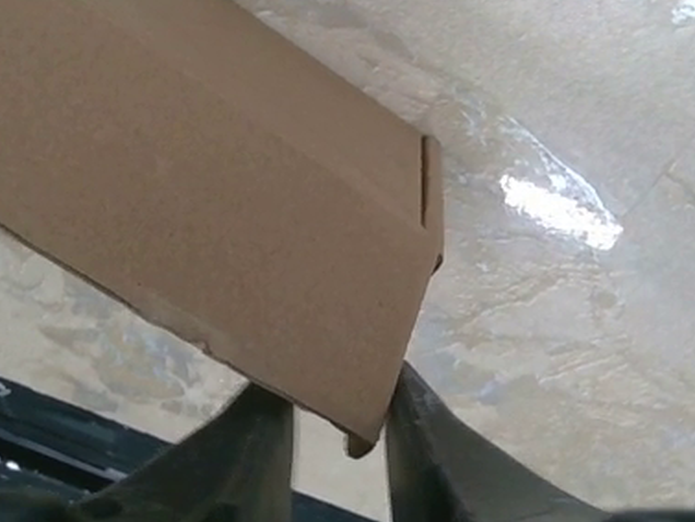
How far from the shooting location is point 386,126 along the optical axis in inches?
8.09

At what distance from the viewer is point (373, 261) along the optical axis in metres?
0.14

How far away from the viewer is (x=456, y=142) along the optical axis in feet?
0.76

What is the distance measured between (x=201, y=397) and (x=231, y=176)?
17.2 cm

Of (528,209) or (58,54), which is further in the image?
(528,209)

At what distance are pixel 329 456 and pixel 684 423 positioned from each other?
13.6cm

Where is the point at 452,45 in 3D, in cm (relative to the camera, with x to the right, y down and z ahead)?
(3.1, -6.4, 21.8)

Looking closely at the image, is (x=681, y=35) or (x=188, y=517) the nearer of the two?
(x=188, y=517)

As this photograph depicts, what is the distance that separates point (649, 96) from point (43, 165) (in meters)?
0.17

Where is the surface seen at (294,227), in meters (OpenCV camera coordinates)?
(-0.010, -0.006, 0.132)

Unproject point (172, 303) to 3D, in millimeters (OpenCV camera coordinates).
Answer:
(-30, 7, 123)

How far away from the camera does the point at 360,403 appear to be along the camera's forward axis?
0.13m

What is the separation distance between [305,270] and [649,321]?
0.17 metres

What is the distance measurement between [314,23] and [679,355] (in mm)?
168

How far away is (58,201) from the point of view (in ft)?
0.40

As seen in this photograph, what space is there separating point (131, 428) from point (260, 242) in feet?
0.65

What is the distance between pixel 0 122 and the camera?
122 millimetres

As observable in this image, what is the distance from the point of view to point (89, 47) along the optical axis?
0.421 ft

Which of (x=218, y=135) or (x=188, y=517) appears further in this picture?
(x=218, y=135)

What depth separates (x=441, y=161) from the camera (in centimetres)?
22.7

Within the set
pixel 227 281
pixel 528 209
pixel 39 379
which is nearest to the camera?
pixel 227 281

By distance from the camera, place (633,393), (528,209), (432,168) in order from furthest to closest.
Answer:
(633,393)
(528,209)
(432,168)

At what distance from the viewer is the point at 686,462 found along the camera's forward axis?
0.27 metres
